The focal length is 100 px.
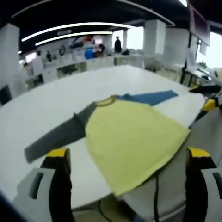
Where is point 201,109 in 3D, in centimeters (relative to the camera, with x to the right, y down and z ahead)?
(55.6, -0.6, 42.0)

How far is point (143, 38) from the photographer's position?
359.6 centimetres

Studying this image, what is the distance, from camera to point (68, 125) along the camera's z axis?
40.5 centimetres

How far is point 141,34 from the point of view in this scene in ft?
12.730

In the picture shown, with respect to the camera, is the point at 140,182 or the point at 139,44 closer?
the point at 140,182

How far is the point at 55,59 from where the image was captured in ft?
14.239

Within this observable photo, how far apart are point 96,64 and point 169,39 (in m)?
3.862

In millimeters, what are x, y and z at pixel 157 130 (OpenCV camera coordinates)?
(180, 78, 347)

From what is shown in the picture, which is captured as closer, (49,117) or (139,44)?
(49,117)

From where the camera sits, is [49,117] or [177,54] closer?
[49,117]

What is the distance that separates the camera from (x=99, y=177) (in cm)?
23.1

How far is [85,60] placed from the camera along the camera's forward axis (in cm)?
218.4

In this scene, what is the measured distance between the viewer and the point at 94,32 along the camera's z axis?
4.672 m

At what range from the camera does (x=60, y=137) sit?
35.0 cm

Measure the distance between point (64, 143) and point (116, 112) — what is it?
268mm

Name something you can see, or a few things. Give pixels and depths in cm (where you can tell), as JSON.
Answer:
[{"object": "shirt", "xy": [130, 136], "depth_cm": 34.0}, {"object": "table", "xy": [31, 120]}, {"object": "grey sleeve", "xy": [56, 136], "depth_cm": 35.4}]

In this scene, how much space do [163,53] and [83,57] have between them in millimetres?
3955

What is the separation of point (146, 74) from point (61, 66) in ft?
6.588
